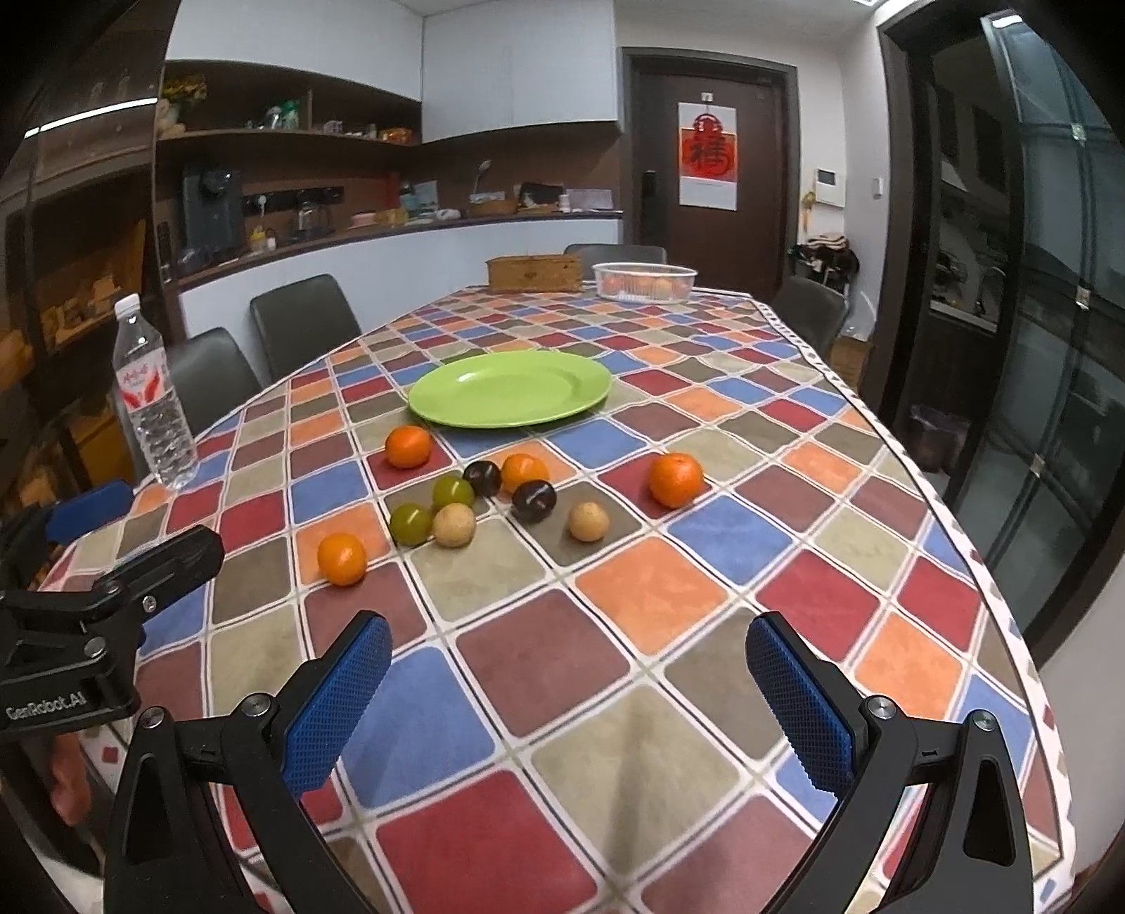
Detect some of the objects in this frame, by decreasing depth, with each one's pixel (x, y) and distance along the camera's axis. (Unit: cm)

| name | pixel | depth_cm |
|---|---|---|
| brown wooden box | [504, 207] | 194.7 |
| brown wooden box | [848, 357] | 173.4 |
| dark gray chair | [590, 254] | 136.1 |
| glass kettle | [312, 217] | 135.2 |
| brown wooden box | [542, 273] | 106.1 |
| dark gray chair | [297, 323] | 103.9 |
| clear plastic container | [638, 283] | 89.9 |
| dark gray chair | [816, 313] | 69.8 |
| green oval plate | [512, 389] | 48.1 |
| dark purple round fruit | [484, 477] | 30.5 |
| green round fruit | [451, 488] | 29.0 |
| dark purple round fruit | [532, 500] | 28.3 |
| green round fruit | [410, 524] | 26.3 |

